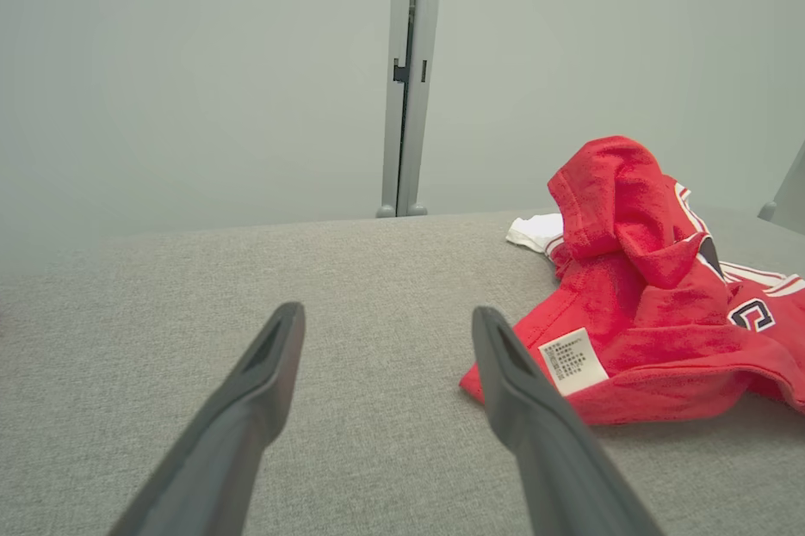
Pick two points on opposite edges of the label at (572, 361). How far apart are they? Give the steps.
Physical size ≈ 2.9 cm
Opposite edges: (561, 336), (584, 387)
Size in pixels = √((584 − 561)² + (387 − 336)²) = 56 px
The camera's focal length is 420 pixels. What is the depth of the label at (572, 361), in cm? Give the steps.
Depth = focal length × physical size / size in pixels = 420 × 2.9 / 56 = 21.8 cm
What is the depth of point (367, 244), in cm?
40.2
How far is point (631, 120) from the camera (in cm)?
86.6
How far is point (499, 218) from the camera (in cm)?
49.2
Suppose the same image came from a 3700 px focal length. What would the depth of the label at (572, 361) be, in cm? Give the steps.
Depth = focal length × physical size / size in pixels = 3700 × 2.9 / 56 = 191.6 cm
